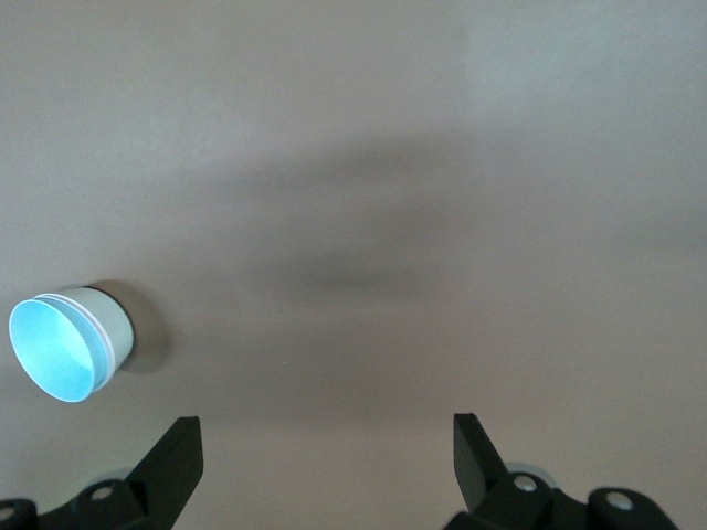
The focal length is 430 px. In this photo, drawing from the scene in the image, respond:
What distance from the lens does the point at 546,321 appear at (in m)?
0.369

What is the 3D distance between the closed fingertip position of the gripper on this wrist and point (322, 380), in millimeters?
293

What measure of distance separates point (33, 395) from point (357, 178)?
0.539 metres

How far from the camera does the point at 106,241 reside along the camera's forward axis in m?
0.453

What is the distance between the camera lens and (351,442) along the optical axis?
0.467 metres

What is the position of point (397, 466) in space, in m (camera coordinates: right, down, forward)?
(0.044, 0.217, 0.462)

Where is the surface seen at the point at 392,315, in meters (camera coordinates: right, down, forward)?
(0.034, 0.046, 0.403)

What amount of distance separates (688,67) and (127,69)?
1.451 feet

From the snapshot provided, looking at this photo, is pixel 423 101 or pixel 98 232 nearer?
pixel 423 101

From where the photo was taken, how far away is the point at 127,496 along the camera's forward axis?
10.3 cm

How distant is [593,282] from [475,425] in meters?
0.266

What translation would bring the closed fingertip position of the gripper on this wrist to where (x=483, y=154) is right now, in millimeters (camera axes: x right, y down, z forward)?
(110, -148, 170)

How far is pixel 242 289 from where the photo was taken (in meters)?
0.435

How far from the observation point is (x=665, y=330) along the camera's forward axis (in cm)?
34.7

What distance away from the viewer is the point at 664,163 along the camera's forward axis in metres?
0.305

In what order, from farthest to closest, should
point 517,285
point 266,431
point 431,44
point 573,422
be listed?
point 266,431, point 573,422, point 517,285, point 431,44

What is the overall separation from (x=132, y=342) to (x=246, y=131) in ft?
0.941

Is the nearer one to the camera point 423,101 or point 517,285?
point 423,101

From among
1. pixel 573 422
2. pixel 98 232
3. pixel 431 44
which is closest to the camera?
pixel 431 44

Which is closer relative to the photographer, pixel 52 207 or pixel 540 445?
pixel 540 445

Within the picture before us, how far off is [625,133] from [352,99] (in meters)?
0.204

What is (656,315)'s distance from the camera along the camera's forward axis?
345mm

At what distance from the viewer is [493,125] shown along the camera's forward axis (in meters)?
0.325

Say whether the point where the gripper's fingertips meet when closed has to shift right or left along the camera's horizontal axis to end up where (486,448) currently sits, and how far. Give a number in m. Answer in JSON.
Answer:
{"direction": "right", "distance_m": 0.048}

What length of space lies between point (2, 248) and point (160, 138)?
10.44 inches

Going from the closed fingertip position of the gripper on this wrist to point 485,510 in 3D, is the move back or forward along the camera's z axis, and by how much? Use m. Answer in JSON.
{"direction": "back", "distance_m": 0.070}

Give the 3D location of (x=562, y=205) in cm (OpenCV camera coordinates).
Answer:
(16.2, -4.8, 33.3)
